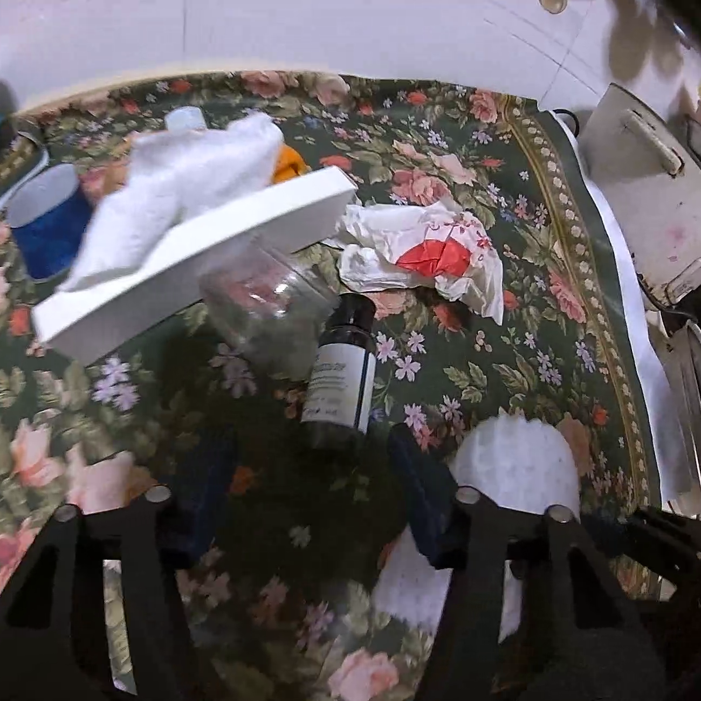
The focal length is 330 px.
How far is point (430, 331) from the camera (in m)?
0.170
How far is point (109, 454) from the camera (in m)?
0.117
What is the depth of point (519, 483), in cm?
9.3
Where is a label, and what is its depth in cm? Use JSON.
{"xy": [342, 376], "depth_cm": 12.5}
